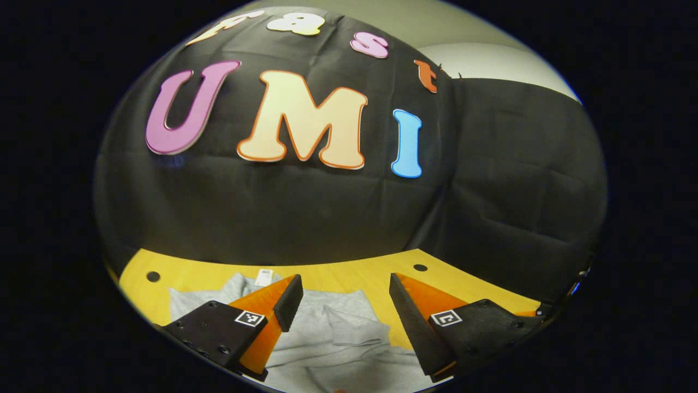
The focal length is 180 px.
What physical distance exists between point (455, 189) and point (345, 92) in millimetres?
616

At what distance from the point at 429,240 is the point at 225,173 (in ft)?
2.626

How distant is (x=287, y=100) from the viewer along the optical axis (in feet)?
1.132

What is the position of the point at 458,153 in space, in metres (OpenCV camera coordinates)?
(0.500, -0.241, 0.649)

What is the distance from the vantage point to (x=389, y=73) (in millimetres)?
468

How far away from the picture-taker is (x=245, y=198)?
14.62 inches

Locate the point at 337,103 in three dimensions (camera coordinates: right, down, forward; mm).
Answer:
(-28, -296, 408)

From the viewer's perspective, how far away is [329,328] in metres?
0.236

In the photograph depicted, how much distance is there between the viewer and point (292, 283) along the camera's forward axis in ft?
0.371

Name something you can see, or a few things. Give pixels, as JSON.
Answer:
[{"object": "garment", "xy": [332, 333]}]

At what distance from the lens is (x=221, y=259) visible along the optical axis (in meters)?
0.378

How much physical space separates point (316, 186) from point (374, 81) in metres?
0.443

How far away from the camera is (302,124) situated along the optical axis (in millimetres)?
378

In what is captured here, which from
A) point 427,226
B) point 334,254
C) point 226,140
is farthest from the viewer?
point 427,226

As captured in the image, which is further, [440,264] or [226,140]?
[440,264]

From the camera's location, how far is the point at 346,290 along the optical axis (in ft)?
1.250

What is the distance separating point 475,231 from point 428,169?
37.4 centimetres

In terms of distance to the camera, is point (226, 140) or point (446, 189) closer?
point (226, 140)
